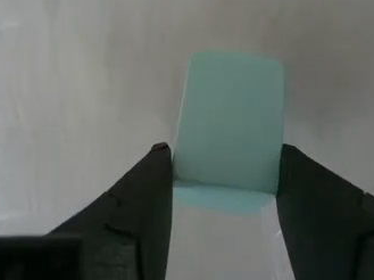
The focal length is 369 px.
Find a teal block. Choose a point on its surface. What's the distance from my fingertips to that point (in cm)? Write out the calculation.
Where the fingertips would meet: at (224, 161), depth ≈ 11.0 cm
Teal block: at (228, 121), depth ≈ 10.0 cm
Ahead = object depth - fingertip depth = 10.0 - 11.0 = -1.0 cm
Right of the fingertips ≈ 0.0 cm
Down from the fingertips ≈ -1.3 cm
Distance = sqrt(ahead^2 + right^2 + down^2) = sqrt((-1.0)^2 + 0.0^2 + (-1.3)^2) = 1.6 cm
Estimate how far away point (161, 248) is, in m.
0.08
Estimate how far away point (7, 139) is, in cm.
16.4
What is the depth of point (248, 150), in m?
0.10
